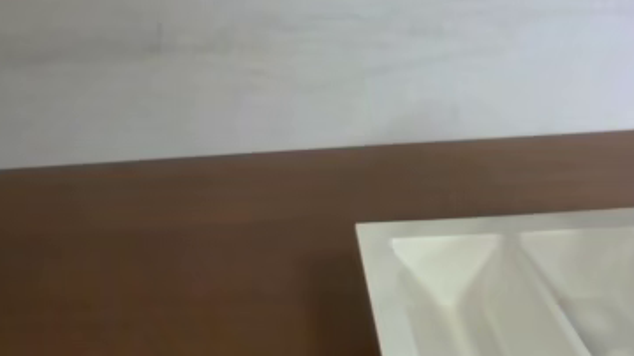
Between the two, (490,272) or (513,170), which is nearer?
(490,272)

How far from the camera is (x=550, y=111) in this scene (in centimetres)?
62.0

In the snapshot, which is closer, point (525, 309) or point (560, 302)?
point (525, 309)

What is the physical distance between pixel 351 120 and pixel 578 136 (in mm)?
232

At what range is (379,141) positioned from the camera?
62.5 centimetres

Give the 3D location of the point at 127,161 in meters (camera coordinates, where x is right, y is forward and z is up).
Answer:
(-0.209, 0.616, 0.018)

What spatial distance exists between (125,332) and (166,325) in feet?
0.090

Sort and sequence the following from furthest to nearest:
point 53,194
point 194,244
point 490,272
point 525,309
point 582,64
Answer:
point 582,64, point 53,194, point 194,244, point 490,272, point 525,309

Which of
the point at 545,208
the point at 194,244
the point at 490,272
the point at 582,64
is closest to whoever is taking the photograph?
the point at 490,272

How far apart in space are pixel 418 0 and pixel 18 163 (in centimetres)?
45.2

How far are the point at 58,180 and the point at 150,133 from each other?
10.9cm

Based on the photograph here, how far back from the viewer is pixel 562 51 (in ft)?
1.951

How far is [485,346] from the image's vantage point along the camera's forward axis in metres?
0.351

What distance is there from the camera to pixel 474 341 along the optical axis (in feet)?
1.163

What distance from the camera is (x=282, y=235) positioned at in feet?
1.535

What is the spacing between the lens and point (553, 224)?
1.245 feet

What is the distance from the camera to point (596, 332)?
359mm

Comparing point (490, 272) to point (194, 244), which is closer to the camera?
point (490, 272)

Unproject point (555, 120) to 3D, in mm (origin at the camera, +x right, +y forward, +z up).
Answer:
(243, 624, 57)

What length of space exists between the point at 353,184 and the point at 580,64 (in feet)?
0.844

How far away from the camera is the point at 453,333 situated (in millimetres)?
361

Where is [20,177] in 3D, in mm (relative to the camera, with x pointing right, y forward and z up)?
(-324, 594, 2)

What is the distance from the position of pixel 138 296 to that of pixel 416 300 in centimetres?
19.5
